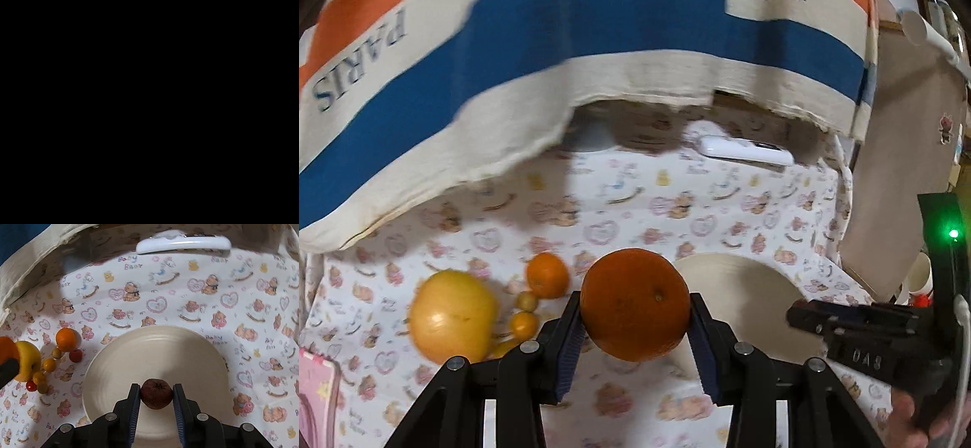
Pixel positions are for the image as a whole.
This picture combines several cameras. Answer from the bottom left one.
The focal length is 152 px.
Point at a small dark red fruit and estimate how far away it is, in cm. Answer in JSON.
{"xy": [157, 393], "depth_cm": 11.4}
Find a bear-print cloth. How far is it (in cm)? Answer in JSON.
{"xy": [243, 310], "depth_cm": 24.3}
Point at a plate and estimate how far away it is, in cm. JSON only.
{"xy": [156, 355], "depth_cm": 23.7}
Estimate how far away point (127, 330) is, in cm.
28.8
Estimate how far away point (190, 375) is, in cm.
20.6
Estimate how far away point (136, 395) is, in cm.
10.7
